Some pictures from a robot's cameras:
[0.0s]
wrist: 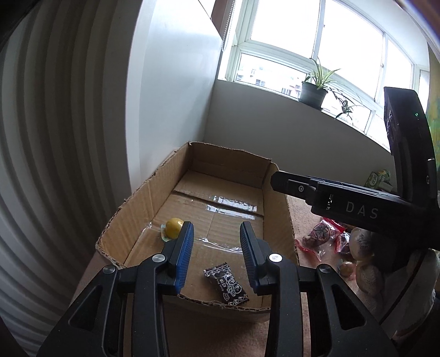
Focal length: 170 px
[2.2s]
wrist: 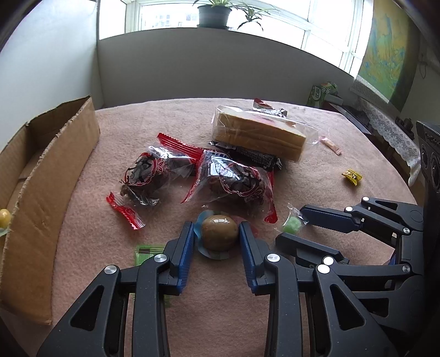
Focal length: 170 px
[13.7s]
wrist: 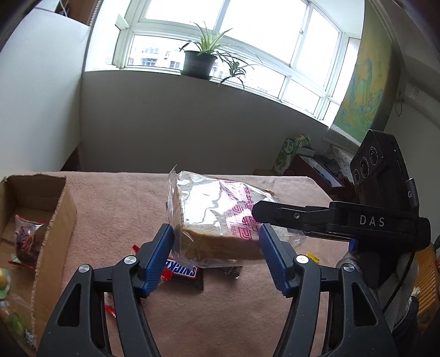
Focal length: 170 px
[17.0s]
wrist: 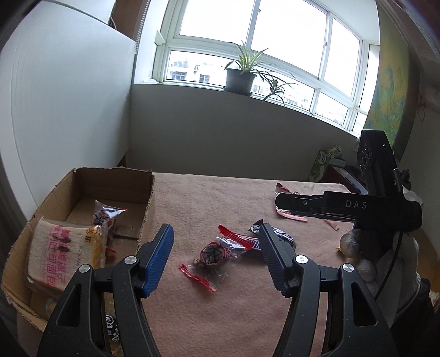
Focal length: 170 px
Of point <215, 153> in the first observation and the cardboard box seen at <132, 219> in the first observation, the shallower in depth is the cardboard box seen at <132, 219> in the first observation.
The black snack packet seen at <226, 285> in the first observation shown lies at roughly 14.4 cm from the camera.
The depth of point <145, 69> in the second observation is 55.3 cm.
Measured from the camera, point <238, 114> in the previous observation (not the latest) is 77.7 cm away.
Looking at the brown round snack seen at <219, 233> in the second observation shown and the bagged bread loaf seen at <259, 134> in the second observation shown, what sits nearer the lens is the brown round snack.
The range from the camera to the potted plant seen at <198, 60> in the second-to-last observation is 56.7 cm.
